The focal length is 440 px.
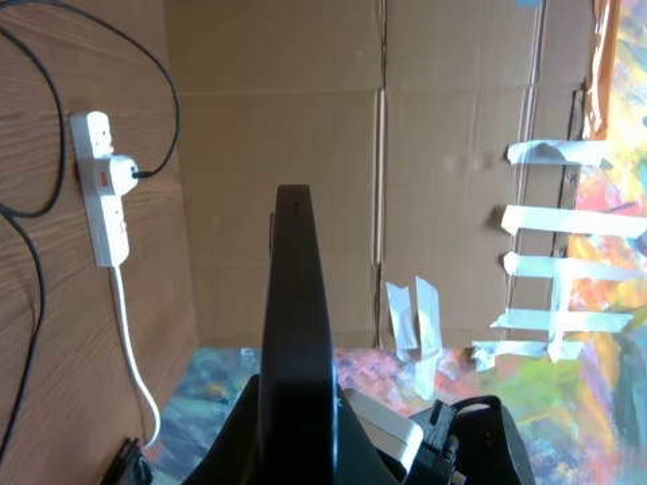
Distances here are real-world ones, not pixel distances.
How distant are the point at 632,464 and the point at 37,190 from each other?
149.0 cm

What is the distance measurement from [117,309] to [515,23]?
906 millimetres

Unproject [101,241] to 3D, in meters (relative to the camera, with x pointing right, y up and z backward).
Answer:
(-0.300, 0.001, -0.577)

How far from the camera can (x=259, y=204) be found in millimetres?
985

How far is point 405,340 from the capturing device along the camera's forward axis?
1.080m

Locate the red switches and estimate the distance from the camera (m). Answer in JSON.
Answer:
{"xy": [101, 173], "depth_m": 0.535}

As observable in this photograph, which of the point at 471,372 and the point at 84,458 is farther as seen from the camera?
the point at 471,372

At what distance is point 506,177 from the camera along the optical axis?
3.183ft

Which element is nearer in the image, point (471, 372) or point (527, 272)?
point (527, 272)

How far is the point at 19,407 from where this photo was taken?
42.8cm

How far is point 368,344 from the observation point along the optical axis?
108.3cm

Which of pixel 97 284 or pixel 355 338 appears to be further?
pixel 355 338

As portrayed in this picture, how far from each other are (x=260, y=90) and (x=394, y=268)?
495 mm

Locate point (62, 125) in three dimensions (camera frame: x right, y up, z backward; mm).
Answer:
(-316, 141, -512)

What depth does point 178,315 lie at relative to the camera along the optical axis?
92.9 centimetres

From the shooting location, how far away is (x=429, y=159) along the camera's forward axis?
3.146ft

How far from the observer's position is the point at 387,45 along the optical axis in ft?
2.931

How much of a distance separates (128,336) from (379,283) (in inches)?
22.70
